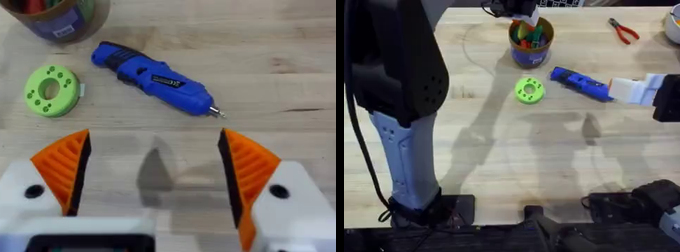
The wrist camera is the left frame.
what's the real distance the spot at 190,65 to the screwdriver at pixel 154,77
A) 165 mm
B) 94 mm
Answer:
B
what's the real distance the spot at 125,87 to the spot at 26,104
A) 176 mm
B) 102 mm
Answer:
A
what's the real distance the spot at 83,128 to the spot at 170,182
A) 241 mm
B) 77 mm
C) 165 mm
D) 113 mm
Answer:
C
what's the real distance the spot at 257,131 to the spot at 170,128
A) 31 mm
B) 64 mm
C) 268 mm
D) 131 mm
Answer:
D
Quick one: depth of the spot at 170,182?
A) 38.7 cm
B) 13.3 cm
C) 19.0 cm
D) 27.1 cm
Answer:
A
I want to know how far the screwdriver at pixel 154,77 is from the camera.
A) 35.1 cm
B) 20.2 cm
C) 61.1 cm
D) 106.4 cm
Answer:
A
